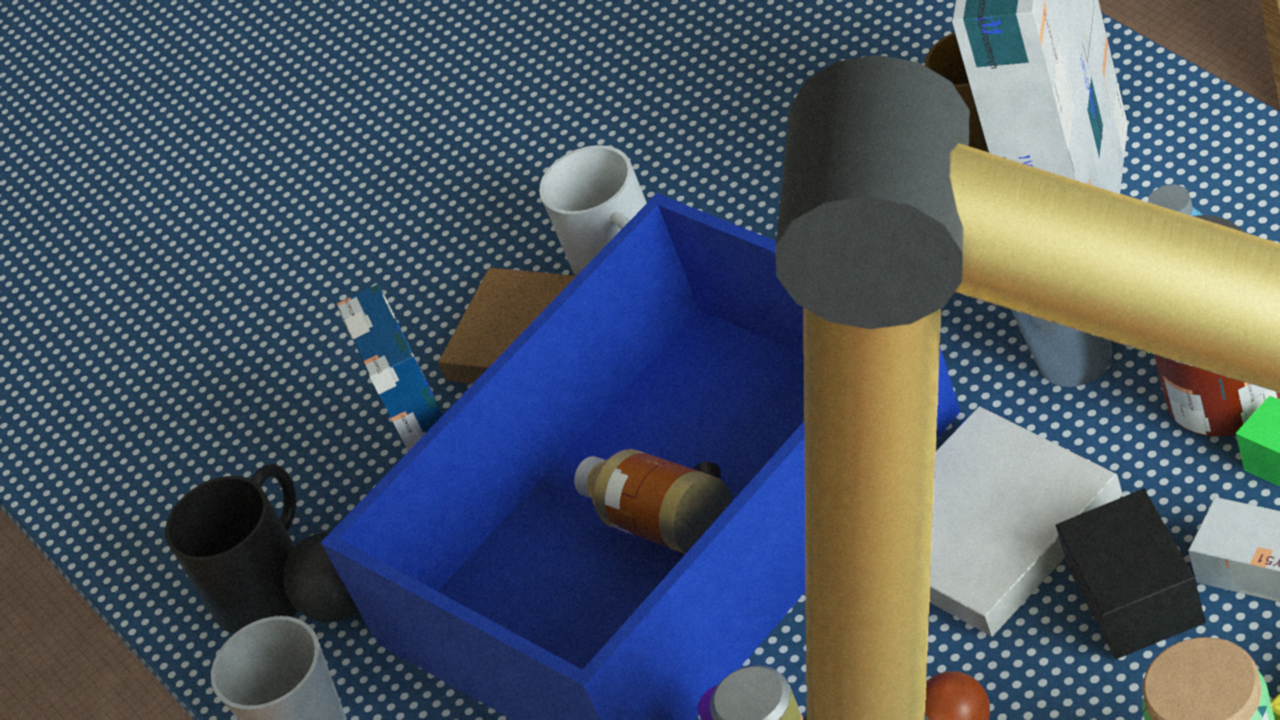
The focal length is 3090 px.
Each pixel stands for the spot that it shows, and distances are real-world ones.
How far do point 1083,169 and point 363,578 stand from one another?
59.4 cm

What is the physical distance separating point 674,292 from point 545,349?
14.1cm

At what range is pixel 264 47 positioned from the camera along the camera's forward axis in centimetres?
280.4

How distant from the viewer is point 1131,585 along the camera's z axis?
80.75 inches

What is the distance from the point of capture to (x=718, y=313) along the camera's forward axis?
7.853ft

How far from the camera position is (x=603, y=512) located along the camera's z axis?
222.9 cm

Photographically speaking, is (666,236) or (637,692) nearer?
(637,692)

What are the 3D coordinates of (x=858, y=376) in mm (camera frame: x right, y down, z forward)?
(105, 8, 1486)

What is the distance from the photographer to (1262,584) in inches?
81.26

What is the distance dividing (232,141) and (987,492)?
0.864 meters

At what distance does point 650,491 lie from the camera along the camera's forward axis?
7.193ft

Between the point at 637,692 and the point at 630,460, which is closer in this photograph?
the point at 637,692

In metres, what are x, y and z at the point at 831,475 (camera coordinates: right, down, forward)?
(0.096, 0.058, 1.550)

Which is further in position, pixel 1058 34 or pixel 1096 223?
pixel 1058 34

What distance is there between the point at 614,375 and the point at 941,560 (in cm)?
33.8

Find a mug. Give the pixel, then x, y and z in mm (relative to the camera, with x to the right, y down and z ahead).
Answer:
[236,546], at (-294, 136, 2253)

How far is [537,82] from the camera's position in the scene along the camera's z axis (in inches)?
104.73

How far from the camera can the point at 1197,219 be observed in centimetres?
142.7
